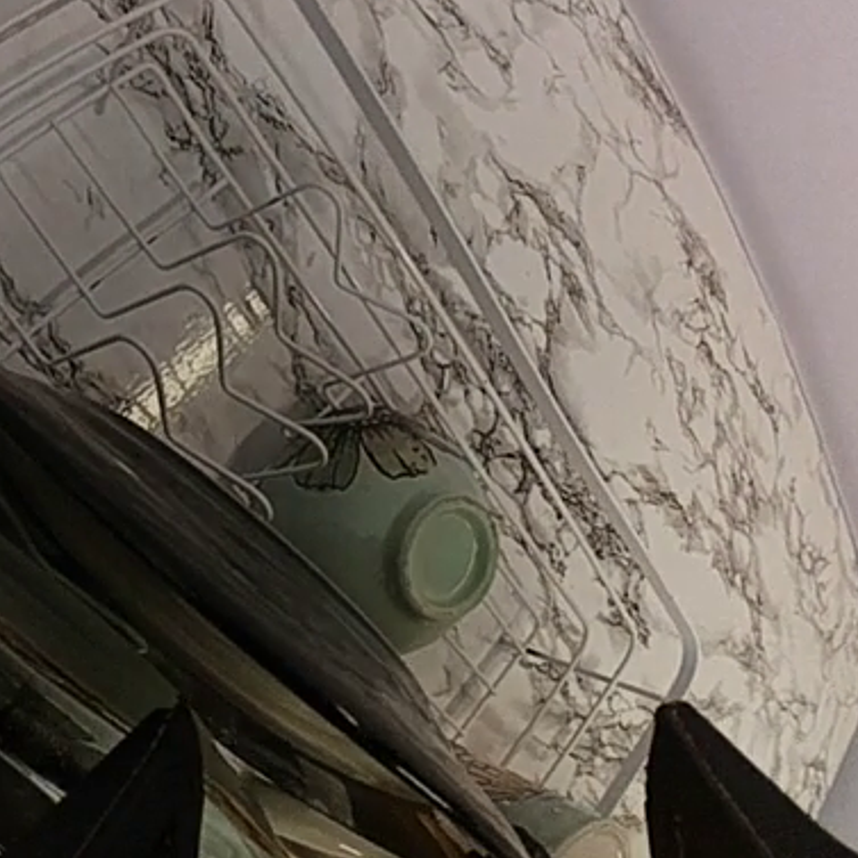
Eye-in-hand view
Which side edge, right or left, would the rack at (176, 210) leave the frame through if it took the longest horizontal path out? Right
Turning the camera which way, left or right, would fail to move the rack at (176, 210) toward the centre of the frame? Right
